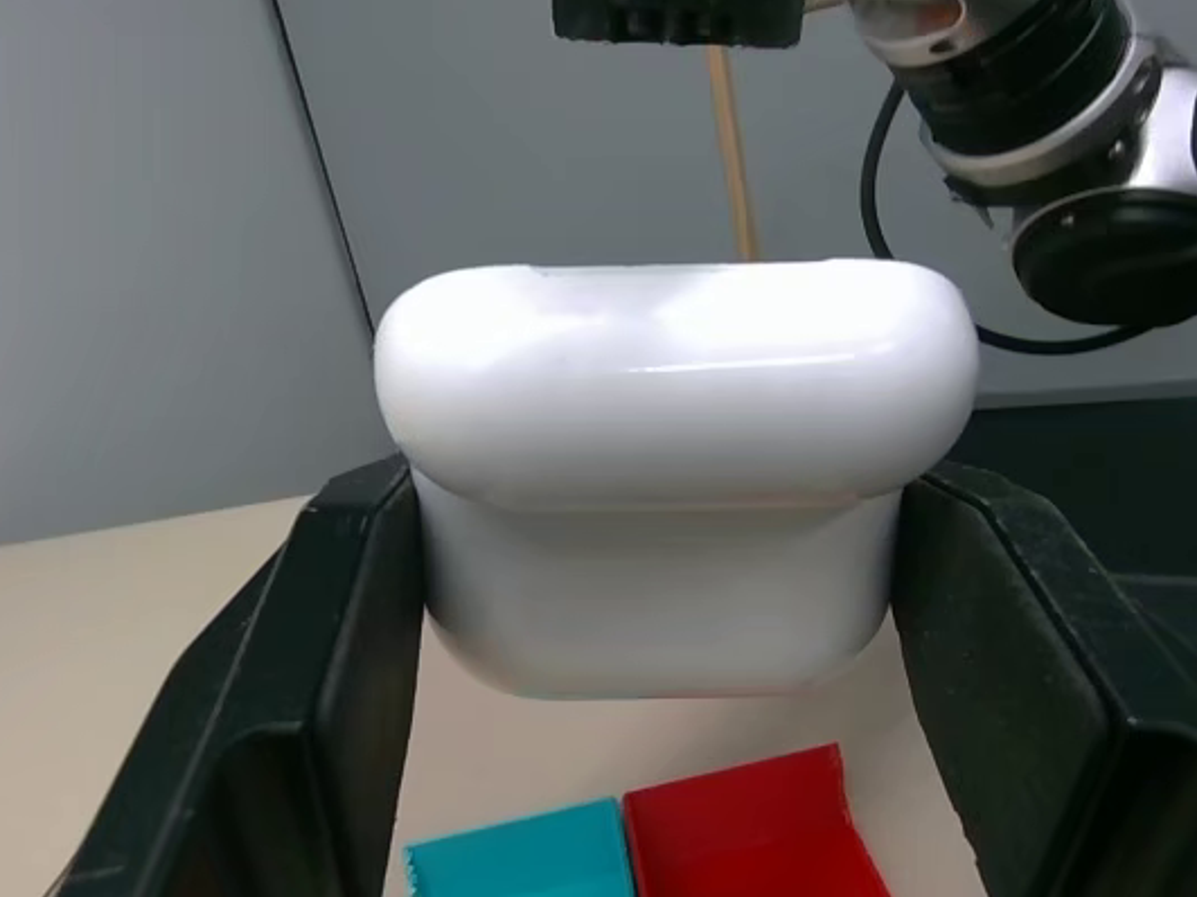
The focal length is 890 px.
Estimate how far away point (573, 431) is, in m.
0.072
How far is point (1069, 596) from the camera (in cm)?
6.6
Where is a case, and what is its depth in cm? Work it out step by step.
Pixel: (675, 476)
Opposite edges: (415, 485), (918, 475)
Size in pixels = √((918 - 415)² + (485 - 475)²) = 503 px
Actual size ≈ 4.6 cm
Distance from the camera = focal length · actual size / size in pixels = 890 · 4.6 / 503 = 8.1 cm
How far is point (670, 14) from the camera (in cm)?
12.9
